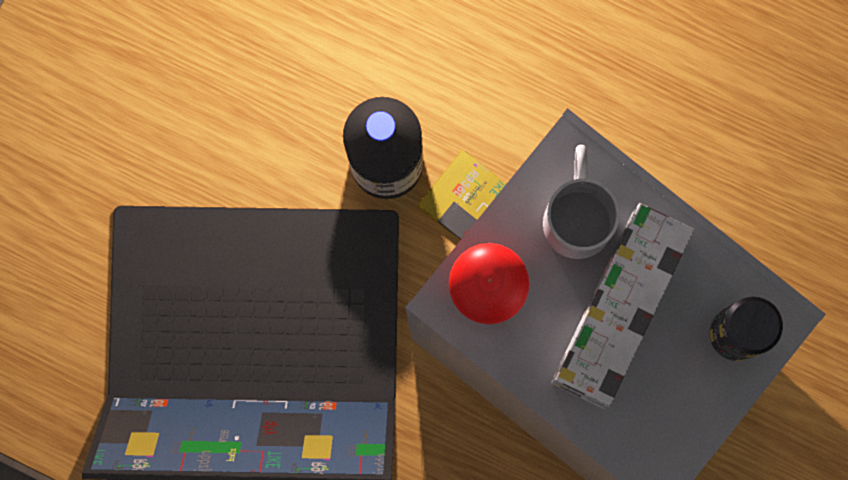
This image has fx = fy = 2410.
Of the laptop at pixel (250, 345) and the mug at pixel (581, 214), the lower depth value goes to the mug.
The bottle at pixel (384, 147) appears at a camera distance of 9 feet.
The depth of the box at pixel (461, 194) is 9 feet.
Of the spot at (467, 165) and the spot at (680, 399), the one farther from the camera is the spot at (467, 165).
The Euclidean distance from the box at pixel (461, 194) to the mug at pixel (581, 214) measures 2 feet.
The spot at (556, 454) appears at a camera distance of 9 feet.
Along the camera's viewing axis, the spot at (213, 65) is 10 feet out.
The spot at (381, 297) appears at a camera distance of 9 feet.
